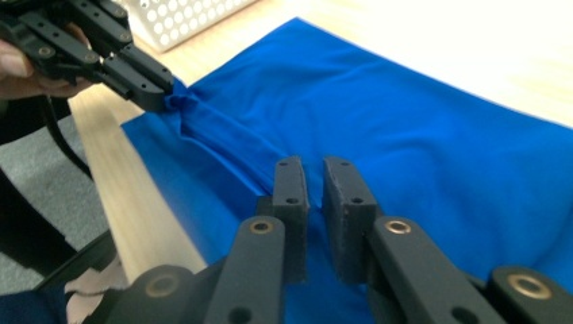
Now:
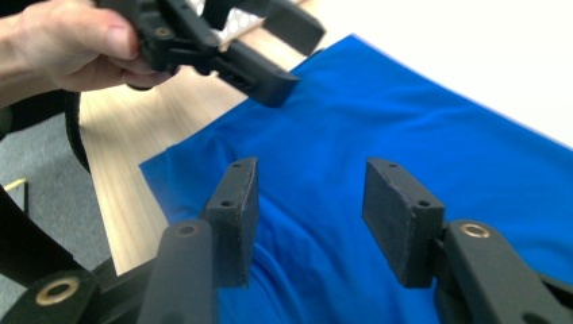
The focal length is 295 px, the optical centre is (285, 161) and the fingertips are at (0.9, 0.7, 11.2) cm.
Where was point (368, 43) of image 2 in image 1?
[308, 22]
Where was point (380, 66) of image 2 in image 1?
[315, 38]
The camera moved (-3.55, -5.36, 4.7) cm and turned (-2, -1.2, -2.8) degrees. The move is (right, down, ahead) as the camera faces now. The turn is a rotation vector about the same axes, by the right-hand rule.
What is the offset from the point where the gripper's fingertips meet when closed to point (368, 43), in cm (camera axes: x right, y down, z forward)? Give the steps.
In image 1: (308, 22)
Lens distortion: small
Corrected for the turn = (308, 22) rotated by (2, 1.2, 2.8) degrees = (322, 10)
Parallax in x = 322 - 368 = -46 px
Pixels from centre = 322 - 285 = 37 px
Depth = (focal length * move right - pixels from centre * move ahead) / parallax = (295 * (-3.55) - 37 * 4.7) / (-46) = (-1047.25 - 173.9) / (-46) = -1221.15 / (-46) = 26.5 cm
Right of the camera = (x - centre x) * depth / focal length = (368 - 285) * 26.5 / 295 = 7.5 cm
Down from the camera = (y - centre y) * depth / focal length = (43 - 161) * 26.5 / 295 = -10.6 cm
Offset = (right, down, depth) - fingertips = (7.5, -10.6, 26.5) - (0.9, 0.7, 11.2) = (6.6, -11.3, 15.3) cm
Between the fingers? no
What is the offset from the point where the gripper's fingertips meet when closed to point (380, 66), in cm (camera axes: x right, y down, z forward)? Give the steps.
In image 1: (315, 38)
Lens distortion: small
Corrected for the turn = (315, 38) rotated by (2, 1.2, 2.8) degrees = (328, 27)
Parallax in x = 328 - 380 = -52 px
Pixels from centre = 328 - 285 = 43 px
Depth = (focal length * move right - pixels from centre * move ahead) / parallax = (295 * (-3.55) - 43 * 4.7) / (-52) = (-1047.25 - 202.1) / (-52) = -1249.35 / (-52) = 24.0 cm
Right of the camera = (x - centre x) * depth / focal length = (380 - 285) * 24.0 / 295 = 7.7 cm
Down from the camera = (y - centre y) * depth / focal length = (66 - 161) * 24.0 / 295 = -7.7 cm
Offset = (right, down, depth) - fingertips = (7.7, -7.7, 24.0) - (0.9, 0.7, 11.2) = (6.8, -8.4, 12.8) cm
Between the fingers? no
